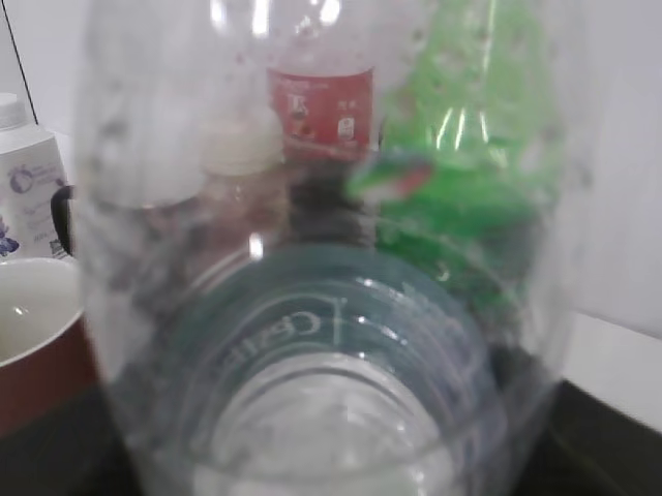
Please report the distance between the lens and the point at x=544, y=164. A rough figure will do.
31 centimetres.

How much more distant from the viewpoint is the point at x=554, y=375 than the point at x=70, y=279? A rough figure will do.
5 centimetres.

Report the depth value at the point at x=2, y=413. A rough figure will do.
18 centimetres.

The point at x=167, y=467 — depth? A rough figure will do.
8 centimetres.

Is the point at x=490, y=451 further back in the scene than the point at x=589, y=175?
No.

Using depth, how far is the point at x=70, y=279 from the point at x=2, y=413? A rough figure will do.
7 centimetres.

